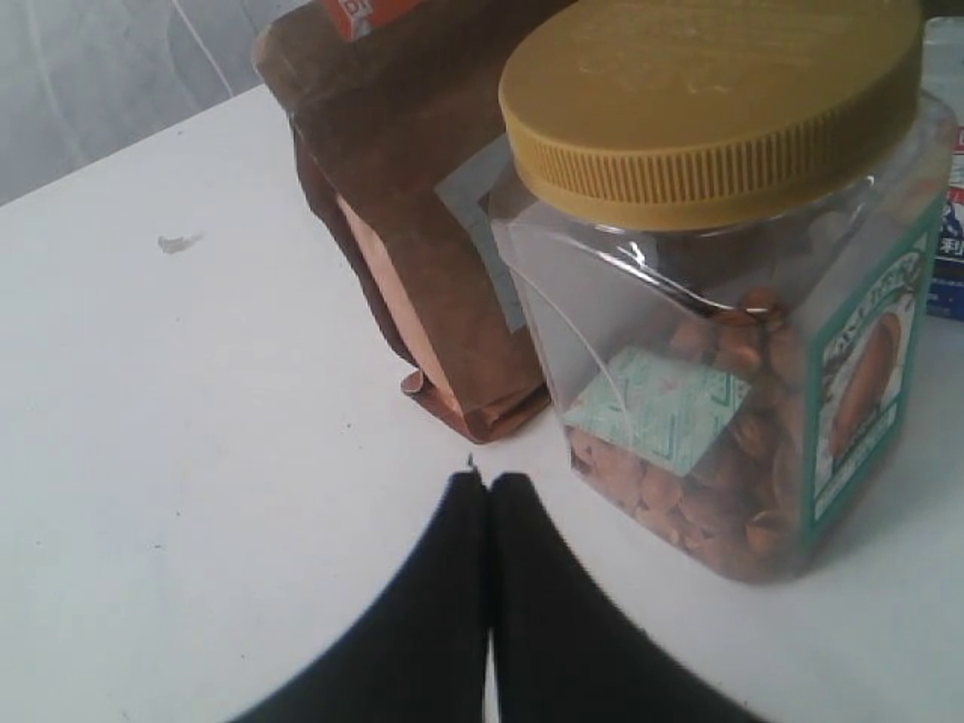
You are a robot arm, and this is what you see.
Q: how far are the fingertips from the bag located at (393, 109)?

I'd put it at 154 mm.

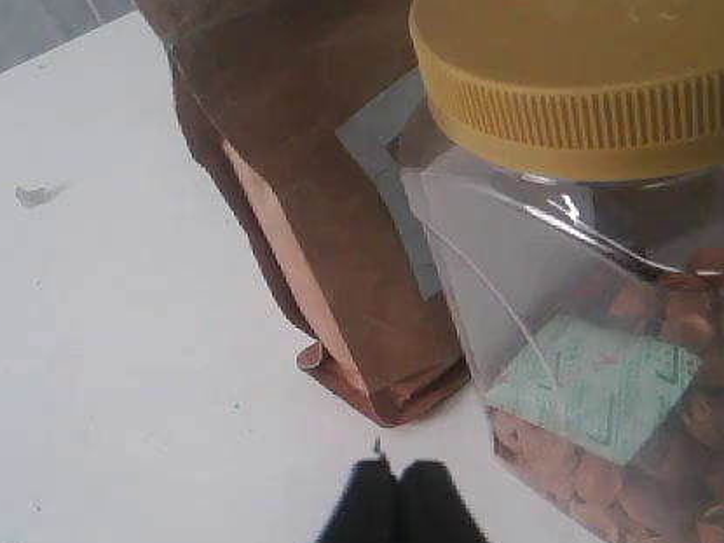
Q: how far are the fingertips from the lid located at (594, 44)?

I'd put it at 84 mm.

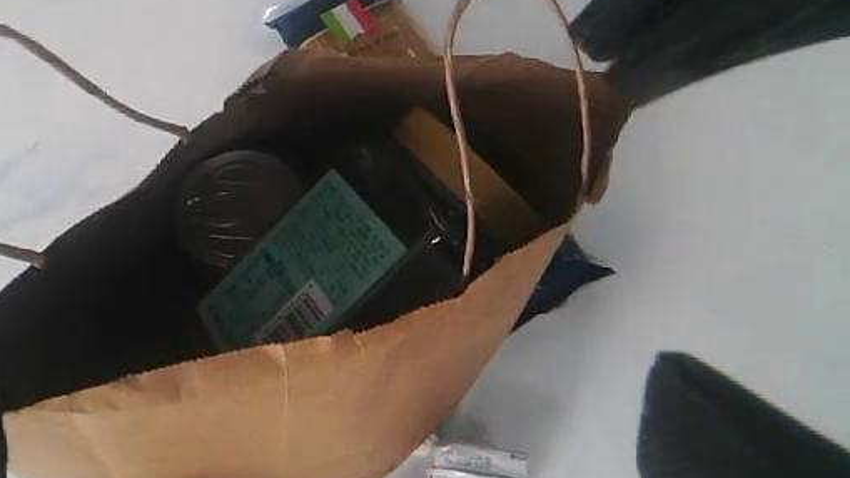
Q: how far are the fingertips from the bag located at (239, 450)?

I'd put it at 221 mm.

